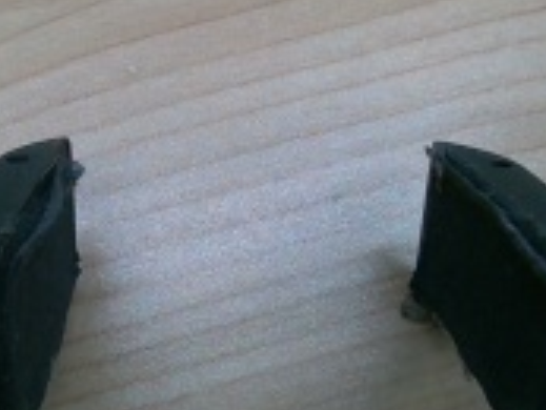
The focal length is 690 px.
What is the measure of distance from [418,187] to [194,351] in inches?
1.85

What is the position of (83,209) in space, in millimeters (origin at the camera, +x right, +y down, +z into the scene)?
(-31, 1, 111)

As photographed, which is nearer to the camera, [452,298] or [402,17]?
[452,298]

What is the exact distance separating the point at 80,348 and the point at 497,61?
93mm

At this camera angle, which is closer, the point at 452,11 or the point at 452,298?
the point at 452,298

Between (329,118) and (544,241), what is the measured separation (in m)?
0.057

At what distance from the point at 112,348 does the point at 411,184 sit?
0.057m

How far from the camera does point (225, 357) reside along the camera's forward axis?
103mm

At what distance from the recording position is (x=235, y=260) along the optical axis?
4.34 inches

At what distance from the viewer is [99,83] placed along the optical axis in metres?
0.122

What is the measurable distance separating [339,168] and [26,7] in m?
0.068

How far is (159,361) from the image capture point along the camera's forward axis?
0.334 feet

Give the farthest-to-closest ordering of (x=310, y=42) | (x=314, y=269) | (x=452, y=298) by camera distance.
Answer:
(x=310, y=42) > (x=314, y=269) > (x=452, y=298)

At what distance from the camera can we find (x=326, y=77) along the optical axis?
12.9 centimetres

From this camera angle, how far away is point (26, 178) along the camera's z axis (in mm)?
79

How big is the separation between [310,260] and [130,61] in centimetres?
5.0

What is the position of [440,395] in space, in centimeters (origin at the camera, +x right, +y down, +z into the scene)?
(2.4, 2.7, 10.5)

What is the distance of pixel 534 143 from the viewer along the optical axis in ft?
0.417

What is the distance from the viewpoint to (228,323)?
106 millimetres

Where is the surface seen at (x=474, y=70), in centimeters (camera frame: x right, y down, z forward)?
(3.7, -2.5, 13.3)

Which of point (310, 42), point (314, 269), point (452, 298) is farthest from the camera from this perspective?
point (310, 42)

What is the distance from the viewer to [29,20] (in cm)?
12.7

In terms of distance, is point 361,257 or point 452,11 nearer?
point 361,257
